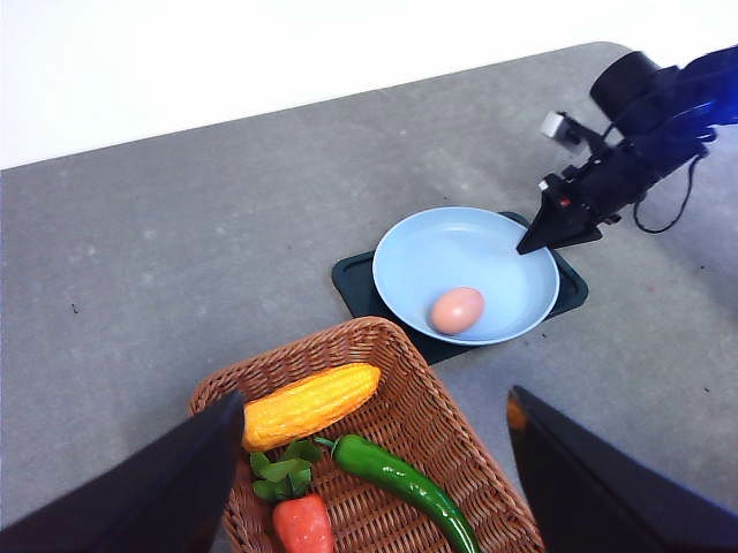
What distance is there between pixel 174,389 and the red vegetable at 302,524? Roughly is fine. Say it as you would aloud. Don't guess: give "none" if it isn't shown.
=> twenty centimetres
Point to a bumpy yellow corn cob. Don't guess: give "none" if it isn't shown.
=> 309,403
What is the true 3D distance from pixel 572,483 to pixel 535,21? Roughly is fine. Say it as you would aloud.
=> one hundred six centimetres
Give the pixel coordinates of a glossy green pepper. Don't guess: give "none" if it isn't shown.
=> 398,485
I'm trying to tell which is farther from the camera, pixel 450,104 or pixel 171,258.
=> pixel 450,104
